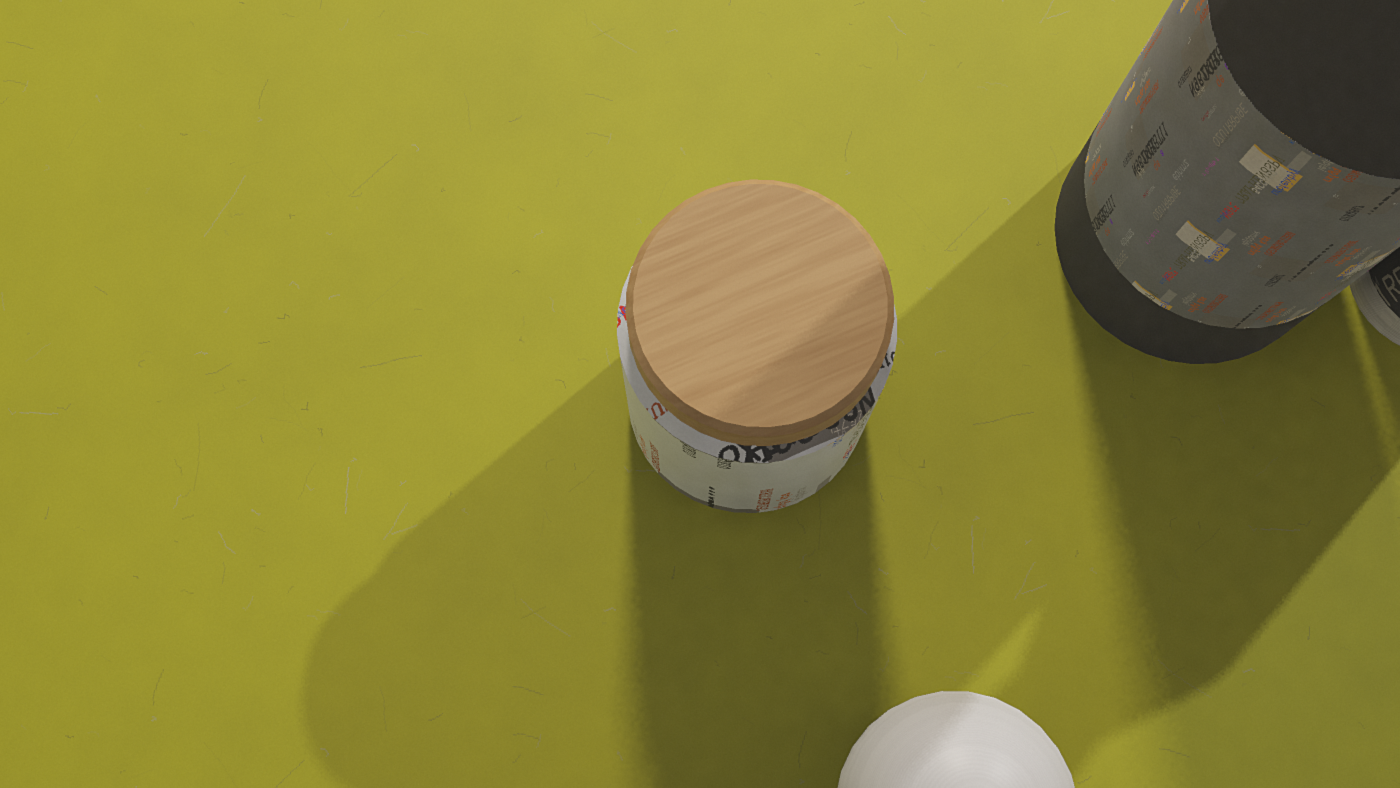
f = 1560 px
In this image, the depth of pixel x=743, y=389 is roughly 0.390m.
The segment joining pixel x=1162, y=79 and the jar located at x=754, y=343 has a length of 0.123m.
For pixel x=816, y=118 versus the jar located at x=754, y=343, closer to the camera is the jar located at x=754, y=343.
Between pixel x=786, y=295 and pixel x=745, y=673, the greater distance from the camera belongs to pixel x=745, y=673.
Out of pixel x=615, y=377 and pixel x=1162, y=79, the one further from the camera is pixel x=615, y=377.
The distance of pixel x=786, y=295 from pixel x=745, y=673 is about 0.135m.
